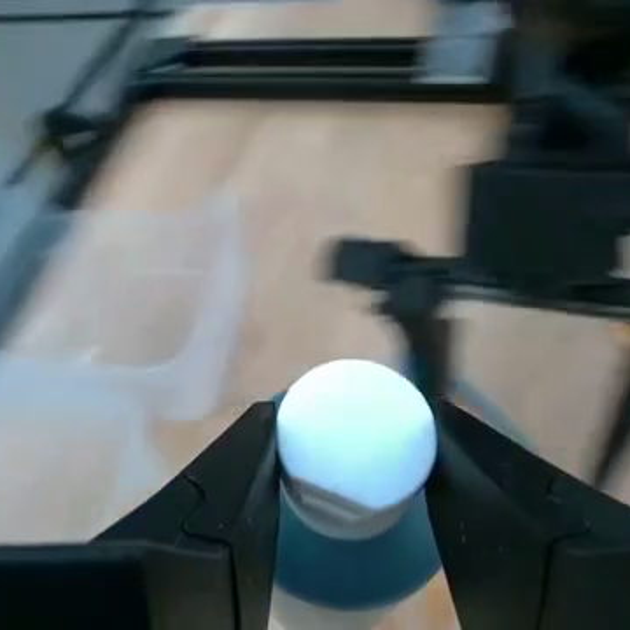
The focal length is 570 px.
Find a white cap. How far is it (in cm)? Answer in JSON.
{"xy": [354, 420], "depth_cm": 9.6}
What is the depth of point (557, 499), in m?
0.066
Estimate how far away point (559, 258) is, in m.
0.177
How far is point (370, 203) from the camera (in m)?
0.449
